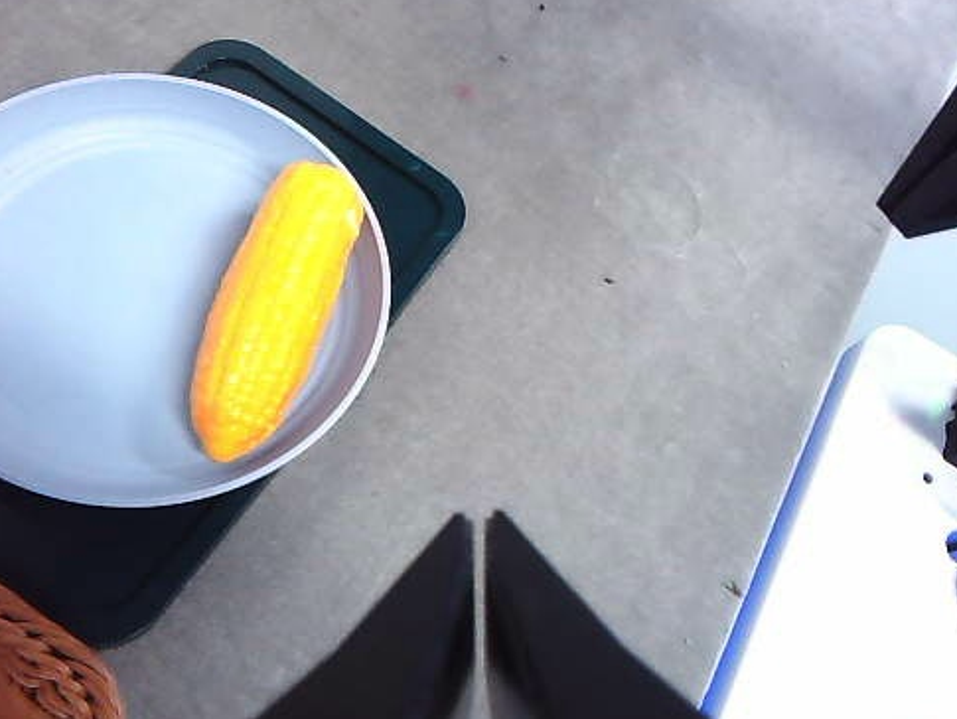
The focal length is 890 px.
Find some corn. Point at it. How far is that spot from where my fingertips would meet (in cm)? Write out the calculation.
Where the fingertips would meet: pixel (487, 536), depth ≈ 12.3 cm
Corn: pixel (275, 307), depth ≈ 37.9 cm
Ahead = object depth − fingertip depth = 37.9 − 12.3 = 25.6 cm
Right of the fingertips ≈ -8.8 cm
Down from the fingertips ≈ -3.6 cm
Distance = √(ahead² + right² + down²) = √(25.6² + (-8.8)² + (-3.6)²) = 27.3 cm
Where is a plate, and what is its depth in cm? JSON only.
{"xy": [12, 303], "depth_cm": 38.4}
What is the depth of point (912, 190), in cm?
22.8
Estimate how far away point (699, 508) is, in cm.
43.3
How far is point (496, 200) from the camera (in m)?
0.481
